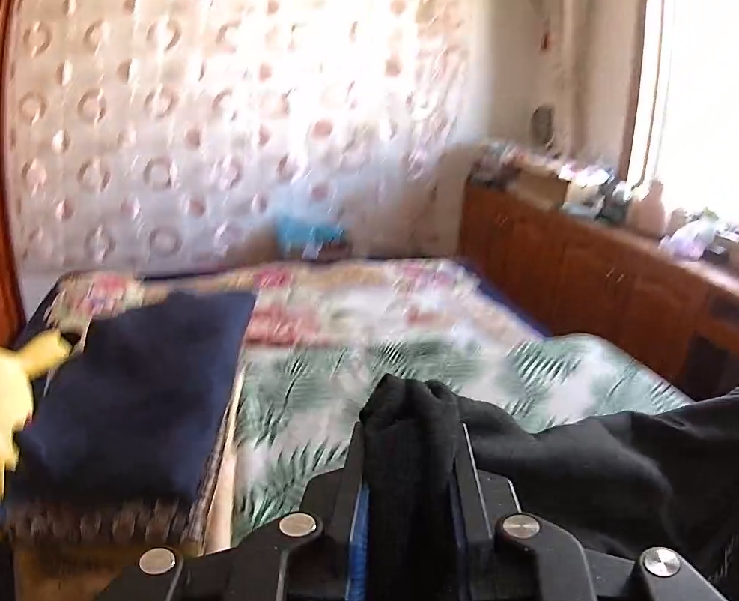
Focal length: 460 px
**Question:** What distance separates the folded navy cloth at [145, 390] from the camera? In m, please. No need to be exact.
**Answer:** 0.32

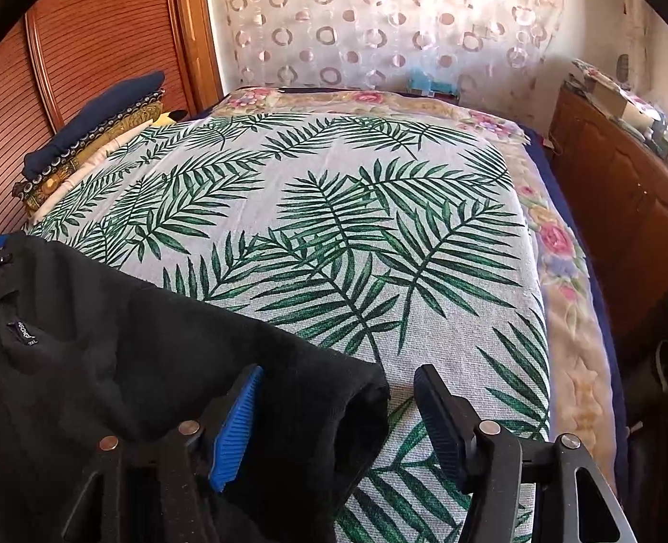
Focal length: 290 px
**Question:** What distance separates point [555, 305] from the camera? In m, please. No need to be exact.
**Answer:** 0.47

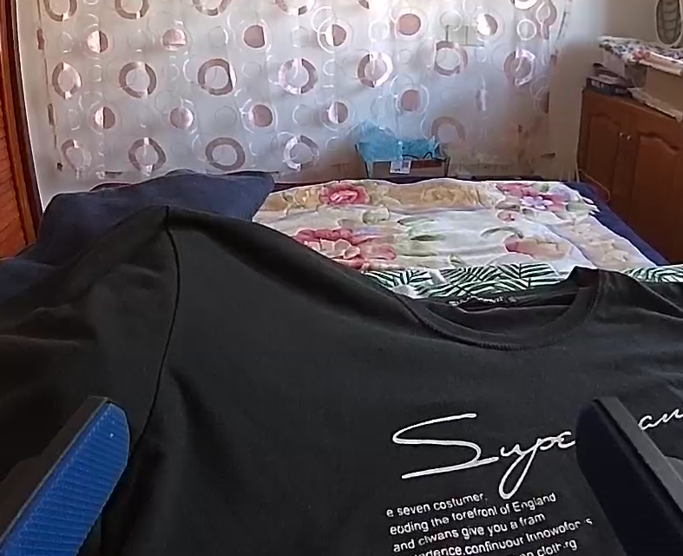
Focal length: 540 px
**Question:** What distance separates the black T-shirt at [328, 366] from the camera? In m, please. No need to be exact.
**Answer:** 0.31

